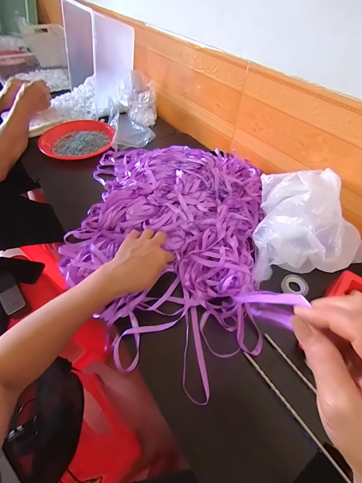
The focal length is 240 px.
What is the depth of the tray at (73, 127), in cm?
80.4
